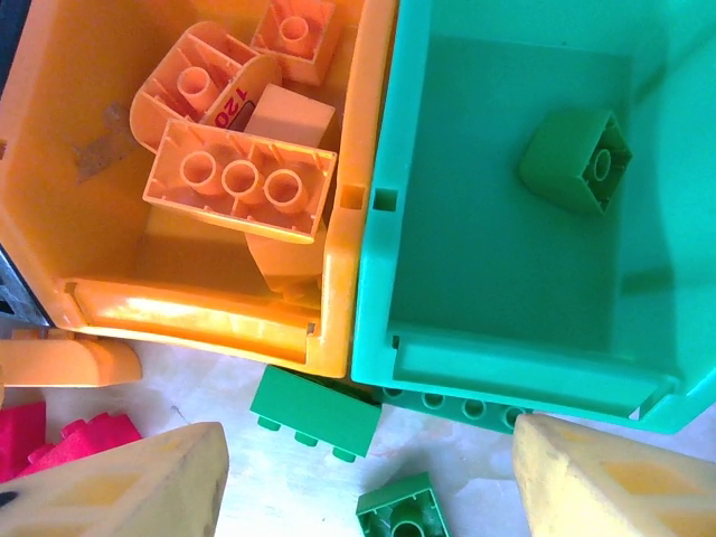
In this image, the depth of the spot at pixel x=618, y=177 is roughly 189 mm.
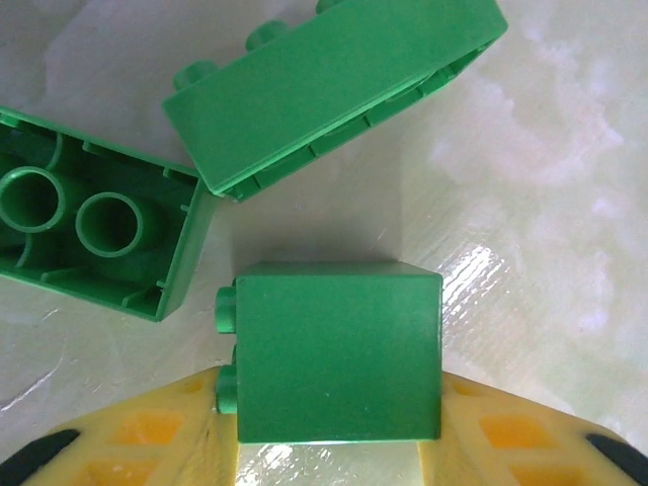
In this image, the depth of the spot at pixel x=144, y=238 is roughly 83 mm.
